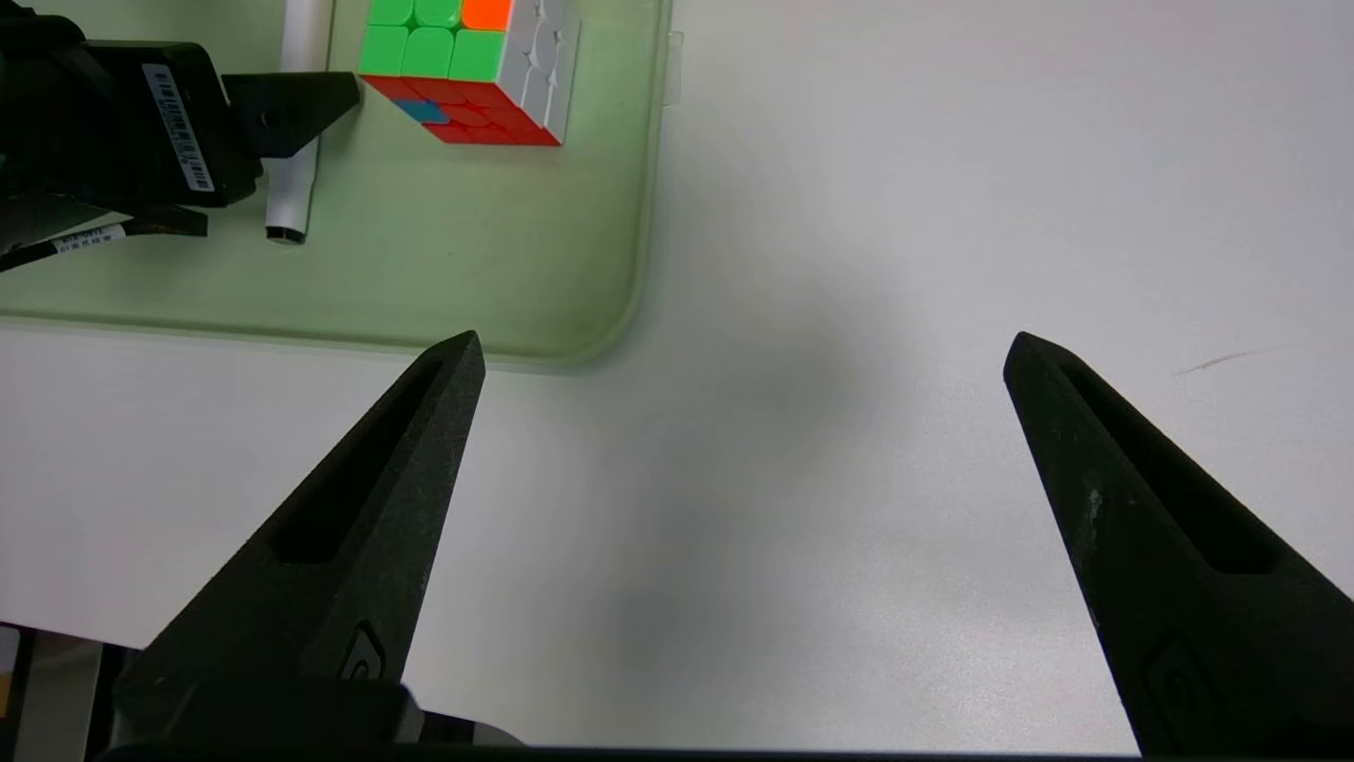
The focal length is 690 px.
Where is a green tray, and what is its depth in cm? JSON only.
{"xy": [477, 236], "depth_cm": 28.5}
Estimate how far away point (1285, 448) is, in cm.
21.9
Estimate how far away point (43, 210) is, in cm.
21.0
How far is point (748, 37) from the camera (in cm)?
27.0
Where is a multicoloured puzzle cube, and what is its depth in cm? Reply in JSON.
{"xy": [468, 59], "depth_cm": 22.9}
